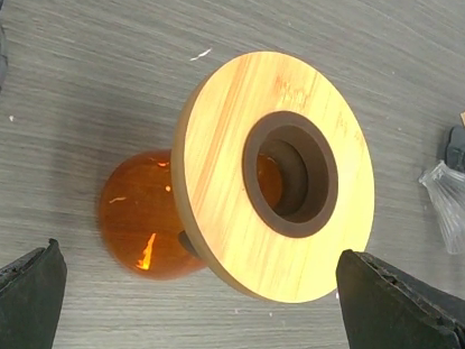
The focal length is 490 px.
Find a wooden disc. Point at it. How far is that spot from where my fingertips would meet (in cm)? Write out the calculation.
Where the fingertips would meet: pixel (202, 259), depth ≈ 14.9 cm
Wooden disc: pixel (267, 108), depth ≈ 22.6 cm
Ahead = object depth − fingertip depth = 22.6 − 14.9 = 7.7 cm
Right of the fingertips ≈ 2.9 cm
Down from the fingertips ≈ -6.1 cm
Total distance = √(ahead² + right² + down²) = √(7.7² + 2.9² + (-6.1)²) = 10.2 cm
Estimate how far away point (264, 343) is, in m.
0.39
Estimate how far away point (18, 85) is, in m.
0.30
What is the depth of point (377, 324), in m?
0.12
